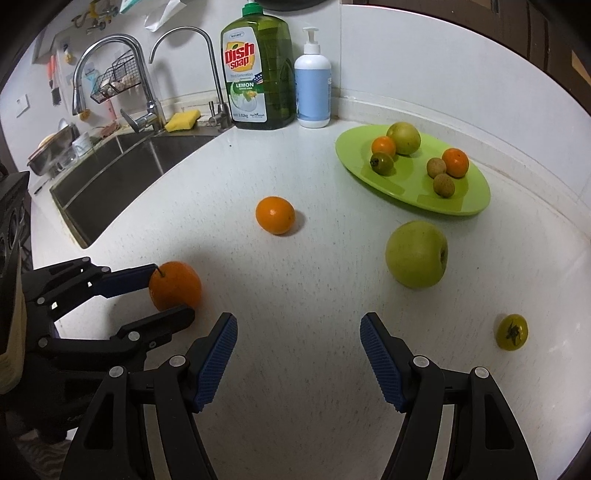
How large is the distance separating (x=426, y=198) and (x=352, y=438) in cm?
22.8

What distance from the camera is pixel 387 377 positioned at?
0.242 feet

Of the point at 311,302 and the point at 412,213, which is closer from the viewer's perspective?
the point at 311,302

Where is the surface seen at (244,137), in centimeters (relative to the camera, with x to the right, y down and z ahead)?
(-9.4, -20.0, 34.7)

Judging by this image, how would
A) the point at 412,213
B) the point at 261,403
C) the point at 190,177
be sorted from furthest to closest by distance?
1. the point at 190,177
2. the point at 412,213
3. the point at 261,403

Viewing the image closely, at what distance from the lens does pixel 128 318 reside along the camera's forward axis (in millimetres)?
151

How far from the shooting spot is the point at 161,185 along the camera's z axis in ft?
0.899

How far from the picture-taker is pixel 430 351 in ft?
0.428

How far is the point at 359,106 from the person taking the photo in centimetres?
35.2

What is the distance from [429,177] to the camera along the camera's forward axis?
25.0 centimetres

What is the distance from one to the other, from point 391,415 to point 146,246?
262 mm

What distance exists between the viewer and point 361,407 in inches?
4.45

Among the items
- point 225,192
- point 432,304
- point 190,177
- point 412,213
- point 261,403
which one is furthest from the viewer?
point 190,177

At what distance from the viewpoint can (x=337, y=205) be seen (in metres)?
0.224

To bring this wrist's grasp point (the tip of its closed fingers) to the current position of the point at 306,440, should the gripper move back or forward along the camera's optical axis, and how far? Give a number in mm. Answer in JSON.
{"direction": "back", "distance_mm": 27}

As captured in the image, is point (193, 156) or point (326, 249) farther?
point (193, 156)

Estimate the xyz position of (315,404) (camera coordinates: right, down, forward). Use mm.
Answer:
(10, 91, 117)

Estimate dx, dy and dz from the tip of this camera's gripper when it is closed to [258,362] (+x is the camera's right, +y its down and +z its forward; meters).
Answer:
(-0.028, 0.034, 0.005)

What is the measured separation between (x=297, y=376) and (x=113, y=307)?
6.93 inches

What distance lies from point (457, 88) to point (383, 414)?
0.461 metres

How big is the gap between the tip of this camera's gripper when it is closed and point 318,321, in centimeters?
2.7

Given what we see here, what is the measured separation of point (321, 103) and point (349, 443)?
42.2cm

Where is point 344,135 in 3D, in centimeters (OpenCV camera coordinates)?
(6.4, -17.0, 28.9)

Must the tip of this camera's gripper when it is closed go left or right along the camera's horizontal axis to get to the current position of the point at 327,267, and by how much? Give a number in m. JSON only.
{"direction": "right", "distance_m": 0.021}

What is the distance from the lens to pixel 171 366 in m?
0.066

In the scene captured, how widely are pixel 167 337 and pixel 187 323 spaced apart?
0.023 meters
